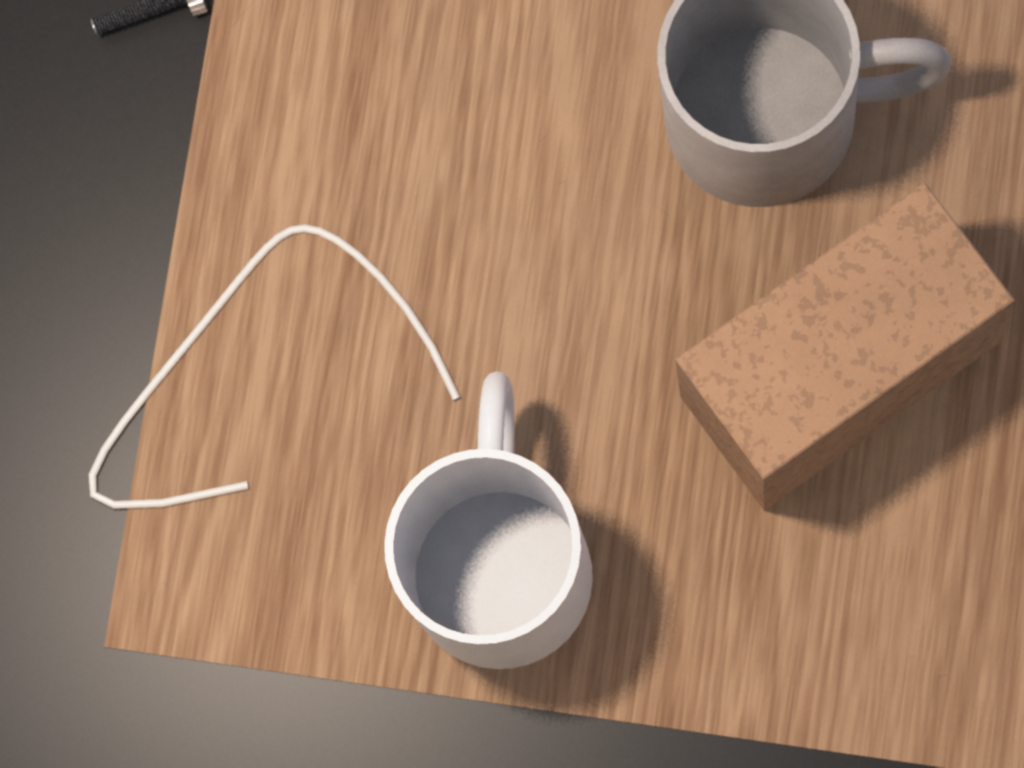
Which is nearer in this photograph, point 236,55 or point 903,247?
point 903,247

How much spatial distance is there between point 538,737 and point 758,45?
294 millimetres

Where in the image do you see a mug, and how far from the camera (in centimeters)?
(490,548), 140.7 centimeters

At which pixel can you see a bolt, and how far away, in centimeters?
(142, 12), 145.1 centimeters

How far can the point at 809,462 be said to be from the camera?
4.482ft

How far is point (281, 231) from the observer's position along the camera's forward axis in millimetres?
1439

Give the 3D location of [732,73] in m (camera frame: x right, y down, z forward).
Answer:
(0.089, -0.126, 1.436)

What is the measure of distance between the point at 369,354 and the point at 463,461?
0.113 metres

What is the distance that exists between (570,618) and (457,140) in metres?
0.209

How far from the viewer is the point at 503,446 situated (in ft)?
4.406

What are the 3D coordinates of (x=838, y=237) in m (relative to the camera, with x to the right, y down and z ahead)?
(0.131, -0.059, 1.424)

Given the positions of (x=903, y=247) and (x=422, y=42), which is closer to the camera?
(x=903, y=247)

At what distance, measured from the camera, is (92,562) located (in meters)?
1.423

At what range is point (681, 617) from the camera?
140.0cm

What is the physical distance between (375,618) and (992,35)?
1.126ft

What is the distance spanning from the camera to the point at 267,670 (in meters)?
1.409

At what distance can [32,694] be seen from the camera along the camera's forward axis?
1.414m

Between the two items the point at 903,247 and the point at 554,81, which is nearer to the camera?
the point at 903,247

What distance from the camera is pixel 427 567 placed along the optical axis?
4.617ft
